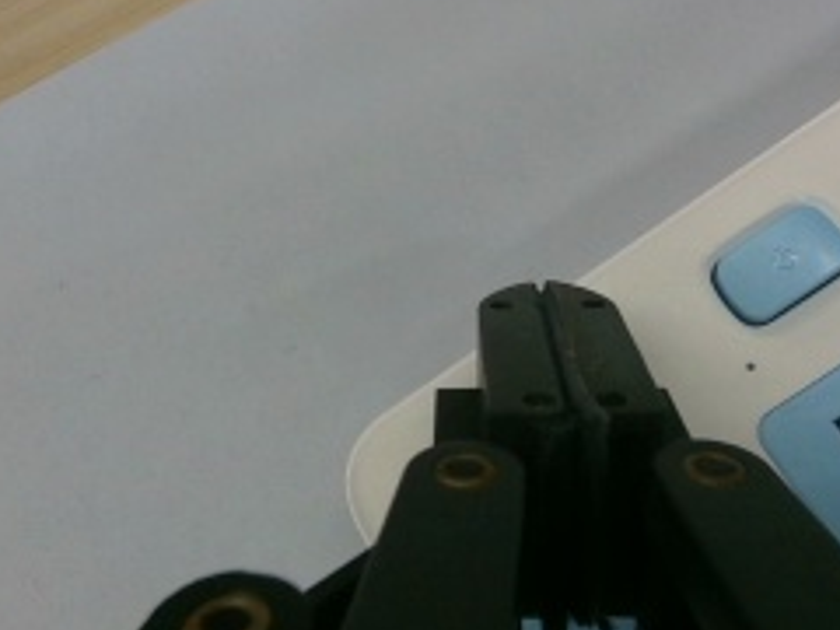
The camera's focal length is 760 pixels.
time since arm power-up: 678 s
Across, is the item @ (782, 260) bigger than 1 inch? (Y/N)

N

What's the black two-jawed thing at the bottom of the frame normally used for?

gripping and picking up objects

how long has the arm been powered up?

678 s

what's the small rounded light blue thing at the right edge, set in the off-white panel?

a button or key

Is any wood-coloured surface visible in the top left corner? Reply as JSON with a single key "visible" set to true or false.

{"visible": true}

